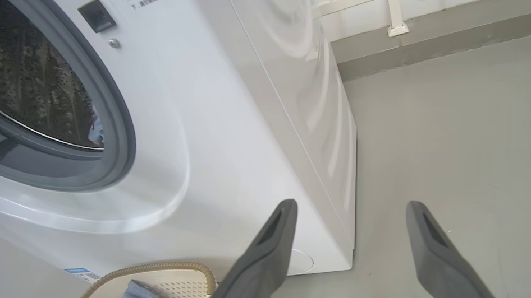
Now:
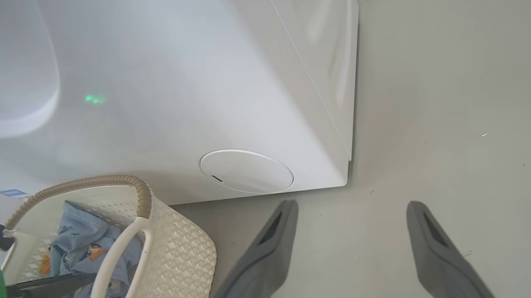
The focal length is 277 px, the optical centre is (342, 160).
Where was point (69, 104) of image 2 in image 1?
[176, 217]
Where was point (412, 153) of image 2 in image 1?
[399, 243]
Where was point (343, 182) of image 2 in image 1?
[349, 267]
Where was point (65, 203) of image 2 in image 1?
[131, 281]
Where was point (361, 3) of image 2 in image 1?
[358, 121]
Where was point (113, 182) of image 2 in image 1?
[180, 266]
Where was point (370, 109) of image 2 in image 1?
[367, 207]
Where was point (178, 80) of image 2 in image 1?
[255, 207]
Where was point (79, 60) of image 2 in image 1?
[199, 196]
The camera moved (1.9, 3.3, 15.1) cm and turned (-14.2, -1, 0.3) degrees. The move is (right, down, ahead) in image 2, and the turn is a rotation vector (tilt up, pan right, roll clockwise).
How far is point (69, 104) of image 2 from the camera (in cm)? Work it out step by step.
Match in image 1: (176, 217)
Lens distortion: too large to triangulate
Depth by eye ≈ 23.0 cm
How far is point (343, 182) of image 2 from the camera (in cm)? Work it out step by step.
Match in image 1: (349, 267)
Lens distortion: small
With the camera's turn undone = (349, 267) rotated by (14.2, 1, -0.3) degrees = (354, 194)
Shift in y = 194 - 182 = 12 px
Pixels from centre = 194 - 160 = 34 px
Depth = (focal length · move down - pixels from centre · move ahead) / shift = (277 · 3.3 - 34 · 15.1) / 12 = (914.1 - 513.4) / 12 = 400.7 / 12 = 33.4 cm
